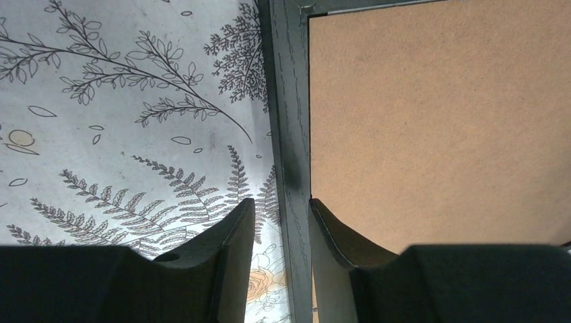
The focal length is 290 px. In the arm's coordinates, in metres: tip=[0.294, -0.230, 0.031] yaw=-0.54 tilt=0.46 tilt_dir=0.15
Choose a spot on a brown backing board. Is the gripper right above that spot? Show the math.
Brown backing board: pixel (441, 75)
Going straight down, the gripper lands at: (270, 179)
Gap right in the image ≈ 0.096 m
Gap up in the image ≈ 0.053 m
Image right, in the arm's axes = (cos(yaw), sin(yaw)) = (cos(-0.54), sin(-0.54)) = (0.858, -0.514)
Image up, in the arm's axes = (-sin(yaw), cos(yaw)) = (0.514, 0.858)
Move = gap right * image right + gap up * image up = 0.096 * (0.858, -0.514) + 0.053 * (0.514, 0.858) = (0.110, -0.004) m
Target = tip + move = (0.294, -0.230) + (0.110, -0.004) = (0.404, -0.234) m
Distance to move = sqrt(0.110^2 + (-0.004)^2) = 0.110 m
Lined up (within 0.02 m)? 0.110 >= 0.02, so no
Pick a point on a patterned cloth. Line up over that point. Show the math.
Patterned cloth: pixel (135, 134)
Going straight down, the gripper lands at: (270, 179)
Gap right in the image ≈ -0.060 m
Gap up in the image ≈ 0.040 m
Image right, in the arm's axes = (cos(yaw), sin(yaw)) = (cos(-0.54), sin(-0.54)) = (0.858, -0.514)
Image up, in the arm's axes = (-sin(yaw), cos(yaw)) = (0.514, 0.858)
Move = gap right * image right + gap up * image up = -0.060 * (0.858, -0.514) + 0.040 * (0.514, 0.858) = (-0.031, 0.065) m
Target = tip + move = (0.294, -0.230) + (-0.031, 0.065) = (0.263, -0.165) m
Distance to move = sqrt((-0.031)^2 + 0.065^2) = 0.072 m
Lined up already (within 0.02 m)? 0.072 >= 0.02, so no
